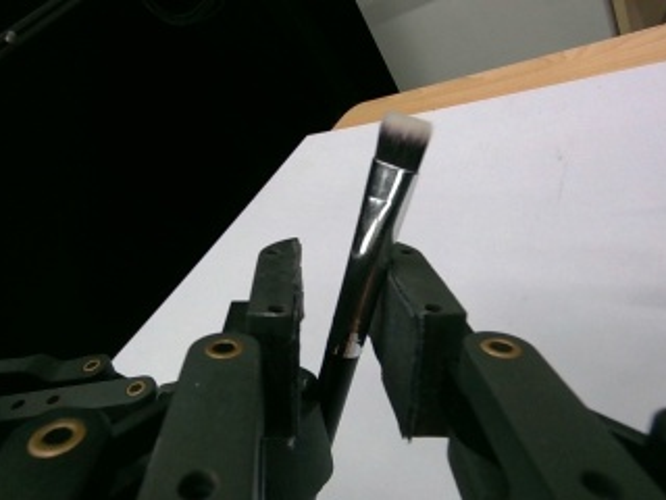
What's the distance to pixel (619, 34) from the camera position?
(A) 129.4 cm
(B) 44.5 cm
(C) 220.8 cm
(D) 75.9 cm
(A) 129.4 cm
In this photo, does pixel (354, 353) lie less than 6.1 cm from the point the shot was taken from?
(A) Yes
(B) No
(B) No
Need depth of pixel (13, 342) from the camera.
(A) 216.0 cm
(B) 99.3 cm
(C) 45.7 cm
(B) 99.3 cm
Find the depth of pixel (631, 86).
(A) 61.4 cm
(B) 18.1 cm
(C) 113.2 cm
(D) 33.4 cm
(D) 33.4 cm
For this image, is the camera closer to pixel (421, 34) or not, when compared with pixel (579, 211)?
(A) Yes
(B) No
(B) No
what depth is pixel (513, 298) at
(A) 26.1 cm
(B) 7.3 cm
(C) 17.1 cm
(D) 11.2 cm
(A) 26.1 cm
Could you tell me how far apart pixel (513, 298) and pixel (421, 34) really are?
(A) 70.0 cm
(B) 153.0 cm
(B) 153.0 cm
